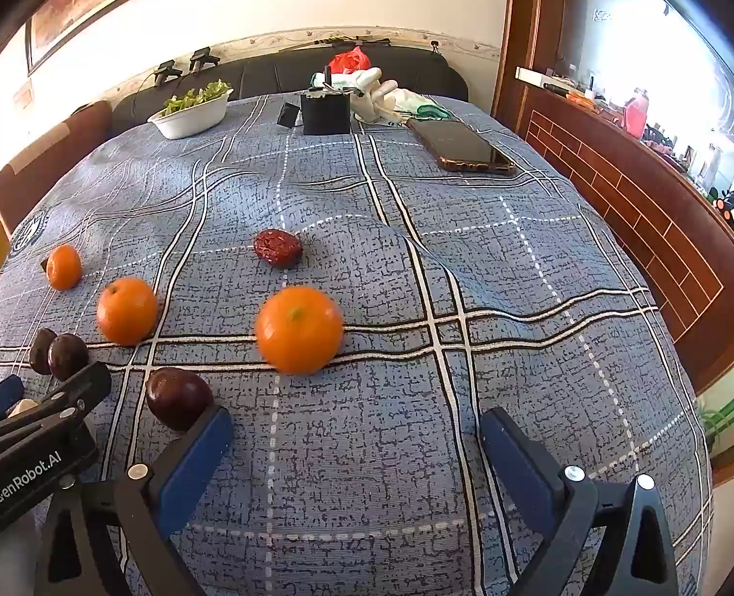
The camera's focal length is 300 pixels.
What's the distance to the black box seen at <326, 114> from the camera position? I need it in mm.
287 mm

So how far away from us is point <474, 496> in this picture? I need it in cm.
8.1 cm

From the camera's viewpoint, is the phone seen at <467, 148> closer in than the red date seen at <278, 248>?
No

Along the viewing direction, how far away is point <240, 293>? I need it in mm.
149 mm

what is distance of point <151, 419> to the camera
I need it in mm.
100 mm

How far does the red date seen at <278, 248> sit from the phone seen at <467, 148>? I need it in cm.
22.6 cm

